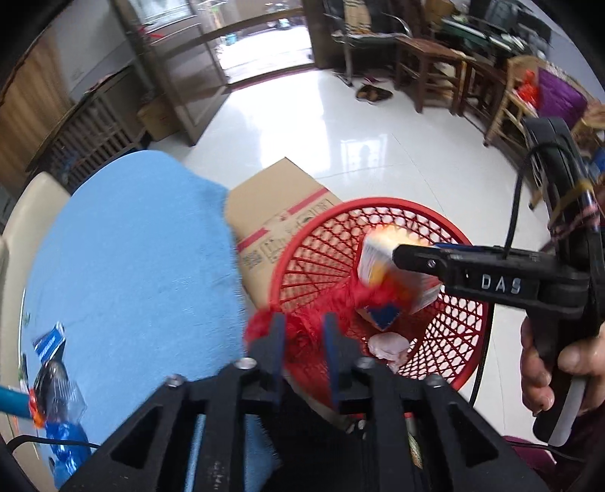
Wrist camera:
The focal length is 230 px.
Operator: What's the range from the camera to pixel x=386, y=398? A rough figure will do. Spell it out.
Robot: fifty-seven millimetres
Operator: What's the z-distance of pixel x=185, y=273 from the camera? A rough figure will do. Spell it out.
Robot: two hundred seven millimetres
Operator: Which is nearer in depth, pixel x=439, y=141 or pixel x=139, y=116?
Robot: pixel x=439, y=141
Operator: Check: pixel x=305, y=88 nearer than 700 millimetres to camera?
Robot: no
